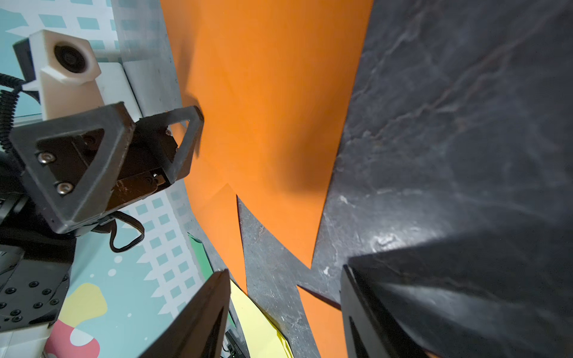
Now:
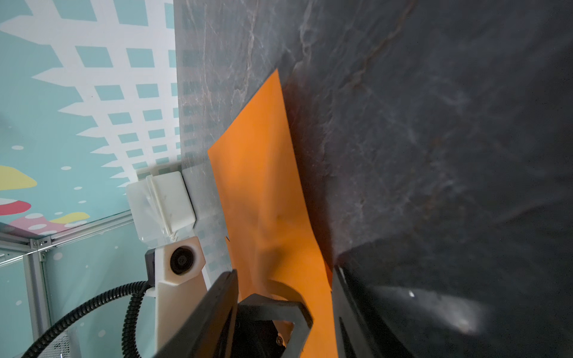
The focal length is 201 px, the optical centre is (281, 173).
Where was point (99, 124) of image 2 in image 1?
out of view
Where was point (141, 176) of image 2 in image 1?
hidden
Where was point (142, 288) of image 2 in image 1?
moved
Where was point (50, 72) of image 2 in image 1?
out of view
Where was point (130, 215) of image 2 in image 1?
hidden
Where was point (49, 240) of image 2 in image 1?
out of view
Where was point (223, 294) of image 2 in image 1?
on the gripper
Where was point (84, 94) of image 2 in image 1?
out of view
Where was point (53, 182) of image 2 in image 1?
out of view
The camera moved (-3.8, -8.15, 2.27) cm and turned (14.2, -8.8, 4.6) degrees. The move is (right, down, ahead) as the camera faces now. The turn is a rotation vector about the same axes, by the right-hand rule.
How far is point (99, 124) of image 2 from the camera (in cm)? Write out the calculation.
Match in image 1: out of view, so can't triangulate
Estimated depth ≈ 35.2 cm
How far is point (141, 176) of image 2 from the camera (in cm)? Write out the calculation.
Match in image 1: hidden, so can't triangulate
Estimated depth ≈ 55.5 cm
